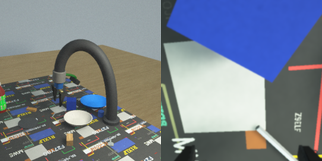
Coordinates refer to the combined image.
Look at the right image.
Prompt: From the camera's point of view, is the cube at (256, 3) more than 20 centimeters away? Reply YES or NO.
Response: NO

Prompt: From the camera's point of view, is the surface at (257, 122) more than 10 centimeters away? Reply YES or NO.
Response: YES

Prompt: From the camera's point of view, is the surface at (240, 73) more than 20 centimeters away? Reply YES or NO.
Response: NO

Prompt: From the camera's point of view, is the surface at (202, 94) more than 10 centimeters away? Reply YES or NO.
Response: YES

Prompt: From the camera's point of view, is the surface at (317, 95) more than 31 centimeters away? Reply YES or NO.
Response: NO

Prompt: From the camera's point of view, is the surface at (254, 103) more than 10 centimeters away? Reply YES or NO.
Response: YES

